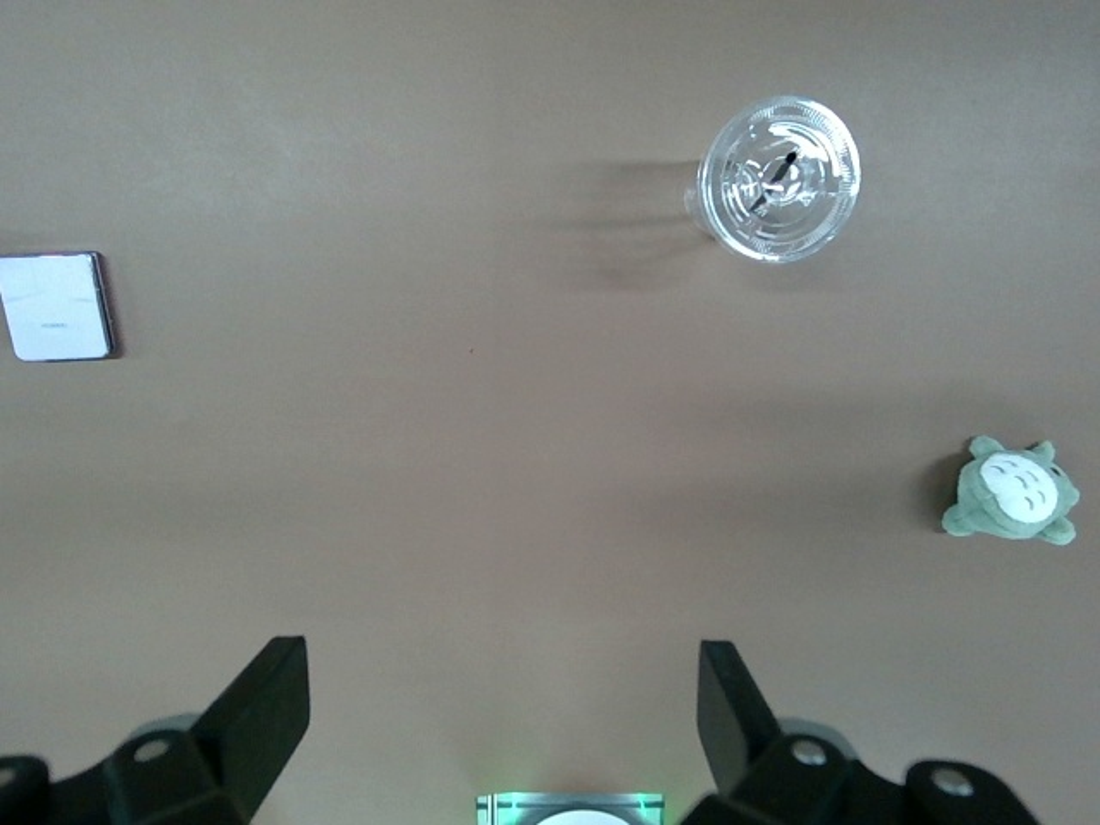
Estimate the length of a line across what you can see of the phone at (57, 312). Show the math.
Actual size ≈ 8.9 cm
Edges: (54, 252), (60, 362)
Size in the image = √((60 - 54)² + (362 - 252)²) = 110 px
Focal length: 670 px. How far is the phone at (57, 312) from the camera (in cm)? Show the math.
Depth = focal length · actual size / size in the image = 670 · 8.9 / 110 = 54.2 cm
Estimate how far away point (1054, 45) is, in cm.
52.4
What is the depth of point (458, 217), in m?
0.545
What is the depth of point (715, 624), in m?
0.648
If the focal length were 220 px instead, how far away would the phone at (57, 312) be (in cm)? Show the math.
Depth = focal length · actual size / size in the image = 220 · 8.9 / 110 = 17.8 cm
